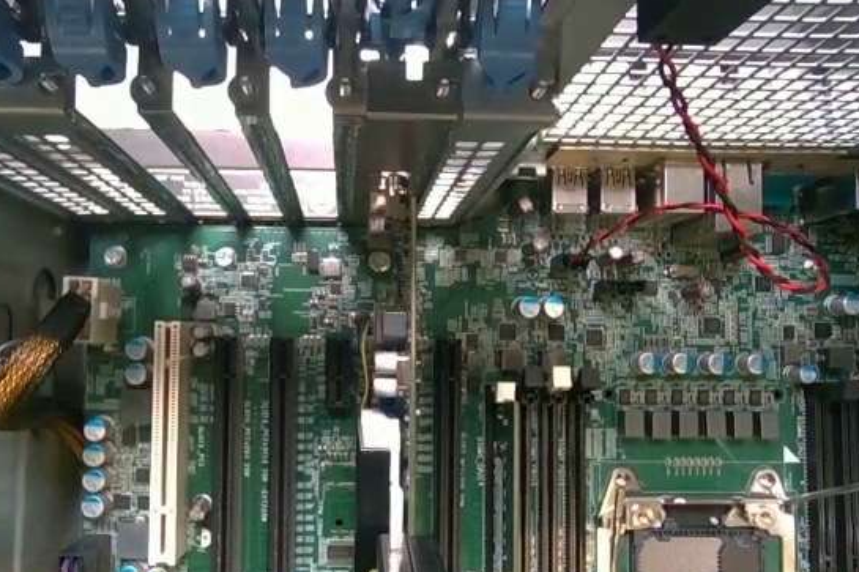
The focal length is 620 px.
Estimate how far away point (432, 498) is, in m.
0.232
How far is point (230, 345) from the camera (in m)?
0.232
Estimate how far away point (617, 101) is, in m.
0.171
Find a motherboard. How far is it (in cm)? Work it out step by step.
Position in the image: (610, 416)
Opposite edges: (88, 413), (815, 451)
Size in the image = √((815 − 88)² + (451 − 413)²) = 728 px
Physical size ≈ 27.8 cm
Depth = focal length × physical size ÷ size in the image = 620 × 27.8 ÷ 728 = 23.7 cm
